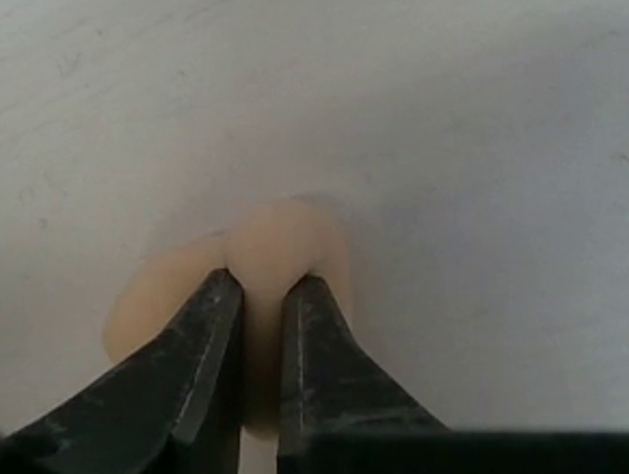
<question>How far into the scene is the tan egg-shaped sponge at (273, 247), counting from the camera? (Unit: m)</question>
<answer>0.15 m or so.</answer>
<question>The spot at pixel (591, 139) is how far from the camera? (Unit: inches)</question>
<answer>Roughly 6 in from the viewpoint.</answer>
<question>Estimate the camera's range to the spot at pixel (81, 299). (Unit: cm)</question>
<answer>Its depth is about 19 cm.</answer>
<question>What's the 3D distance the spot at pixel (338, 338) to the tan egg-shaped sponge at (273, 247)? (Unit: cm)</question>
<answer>4 cm or so.</answer>
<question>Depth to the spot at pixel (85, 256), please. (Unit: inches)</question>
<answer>7 in or so.</answer>
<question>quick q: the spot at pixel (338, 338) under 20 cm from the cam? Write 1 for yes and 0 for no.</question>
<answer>1</answer>
